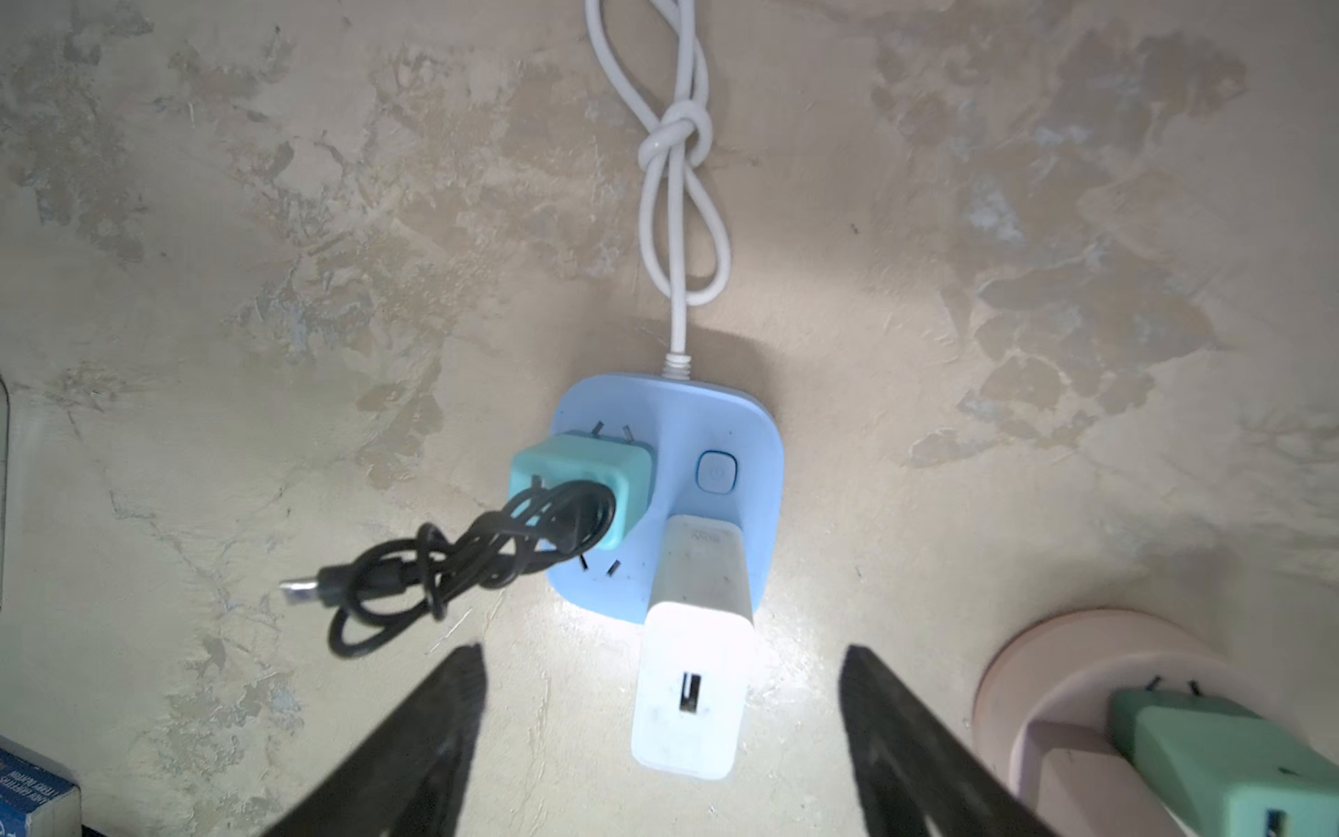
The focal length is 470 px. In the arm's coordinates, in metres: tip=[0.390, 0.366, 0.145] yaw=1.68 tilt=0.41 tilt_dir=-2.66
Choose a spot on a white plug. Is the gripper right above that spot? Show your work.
White plug: at (699, 617)
Where the gripper would land: (689, 582)
Error right in the image ≈ 0.003 m
Error up in the image ≈ -0.006 m
Image right, in the arm's axes = (cos(yaw), sin(yaw)) = (cos(1.68), sin(1.68)) = (-0.109, 0.994)
Image up, in the arm's axes = (-sin(yaw), cos(yaw)) = (-0.994, -0.109)
Move = error right × image right + error up × image up = 0.003 × (-0.109, 0.994) + (-0.006) × (-0.994, -0.109) = (0.006, 0.004) m
Target = tip + move = (0.390, 0.366) + (0.006, 0.004) = (0.396, 0.370) m
Distance to move = √(0.006² + 0.004²) = 0.007 m
Lined up (within 0.02 m)? 0.007 < 0.02, so yes
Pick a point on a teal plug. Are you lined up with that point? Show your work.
Teal plug: at (546, 463)
Where the gripper would land: (689, 582)
Error right in the image ≈ -0.048 m
Error up in the image ≈ 0.031 m
Image right, in the arm's axes = (cos(yaw), sin(yaw)) = (cos(1.68), sin(1.68)) = (-0.109, 0.994)
Image up, in the arm's axes = (-sin(yaw), cos(yaw)) = (-0.994, -0.109)
Move = error right × image right + error up × image up = -0.048 × (-0.109, 0.994) + 0.031 × (-0.994, -0.109) = (-0.026, -0.051) m
Target = tip + move = (0.390, 0.366) + (-0.026, -0.051) = (0.364, 0.315) m
Distance to move = √((-0.026)² + (-0.051)²) = 0.057 m
Lined up (within 0.02 m)? 0.057 ≥ 0.02, so no
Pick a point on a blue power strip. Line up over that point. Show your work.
Blue power strip: at (708, 434)
Where the gripper would land: (689, 582)
Error right in the image ≈ 0.002 m
Error up in the image ≈ 0.036 m
Image right, in the arm's axes = (cos(yaw), sin(yaw)) = (cos(1.68), sin(1.68)) = (-0.109, 0.994)
Image up, in the arm's axes = (-sin(yaw), cos(yaw)) = (-0.994, -0.109)
Move = error right × image right + error up × image up = 0.002 × (-0.109, 0.994) + 0.036 × (-0.994, -0.109) = (-0.036, -0.002) m
Target = tip + move = (0.390, 0.366) + (-0.036, -0.002) = (0.354, 0.364) m
Distance to move = √((-0.036)² + (-0.002)²) = 0.036 m
Lined up to begin with (within 0.02 m)? 0.036 ≥ 0.02, so no
